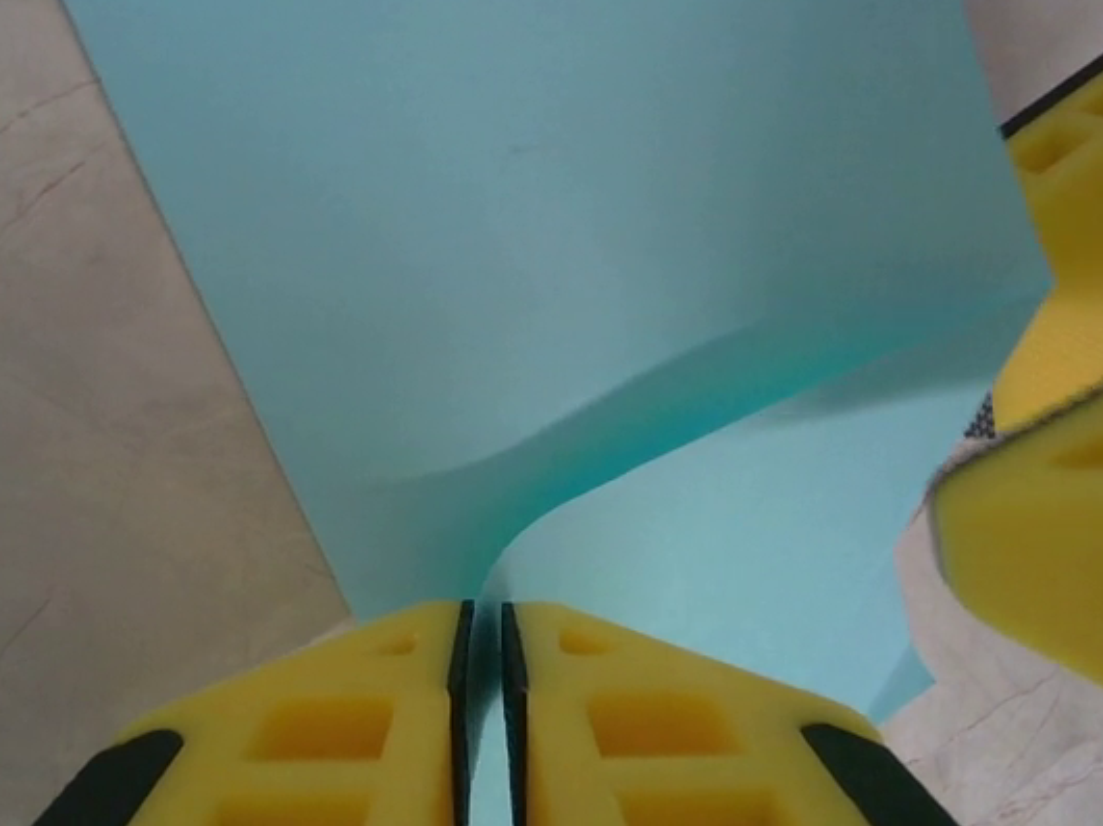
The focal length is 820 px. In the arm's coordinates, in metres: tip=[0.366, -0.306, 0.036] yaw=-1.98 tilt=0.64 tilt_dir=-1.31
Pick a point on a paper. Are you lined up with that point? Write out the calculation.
Paper: at (560, 148)
Where the gripper would land, going straight down: (433, 601)
Error right in the picture ≈ 0.015 m
Error up in the picture ≈ 0.058 m
Picture right, in the arm's axes = (cos(yaw), sin(yaw)) = (cos(-1.98), sin(-1.98)) = (-0.398, -0.917)
Picture up, in the arm's axes = (-sin(yaw), cos(yaw)) = (0.917, -0.398)
Move = error right × picture right + error up × picture up = 0.015 × (-0.398, -0.917) + 0.058 × (0.917, -0.398) = (0.047, -0.037) m
Target = tip + move = (0.366, -0.306) + (0.047, -0.037) = (0.413, -0.343) m
Distance to move = √(0.047² + (-0.037)²) = 0.060 m
Lined up (within 0.02 m)? 0.060 ≥ 0.02, so no
